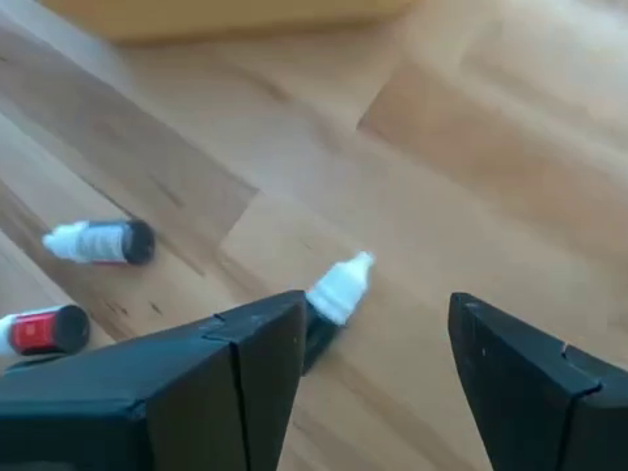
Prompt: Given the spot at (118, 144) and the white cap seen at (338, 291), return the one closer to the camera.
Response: the white cap seen at (338, 291)

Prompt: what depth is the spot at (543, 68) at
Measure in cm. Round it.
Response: about 16 cm

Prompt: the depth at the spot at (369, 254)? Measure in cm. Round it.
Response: about 17 cm

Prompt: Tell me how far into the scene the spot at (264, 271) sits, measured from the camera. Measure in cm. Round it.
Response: about 18 cm

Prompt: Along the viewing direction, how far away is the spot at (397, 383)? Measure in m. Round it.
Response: about 0.15 m

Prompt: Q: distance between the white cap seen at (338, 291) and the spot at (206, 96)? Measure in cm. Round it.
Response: about 11 cm

